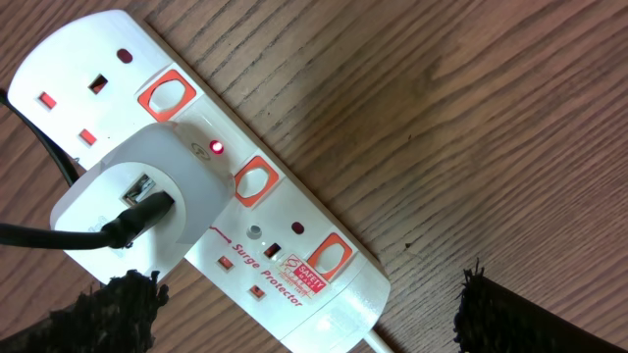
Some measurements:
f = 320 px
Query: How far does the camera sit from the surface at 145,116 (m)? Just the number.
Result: 0.142
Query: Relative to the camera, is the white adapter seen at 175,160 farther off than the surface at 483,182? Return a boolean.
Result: False
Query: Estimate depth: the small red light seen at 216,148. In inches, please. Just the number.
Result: 5.8
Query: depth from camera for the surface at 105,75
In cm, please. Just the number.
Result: 13.7
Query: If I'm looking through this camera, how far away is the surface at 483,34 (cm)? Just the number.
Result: 16.1
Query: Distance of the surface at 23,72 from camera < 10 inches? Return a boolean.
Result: True
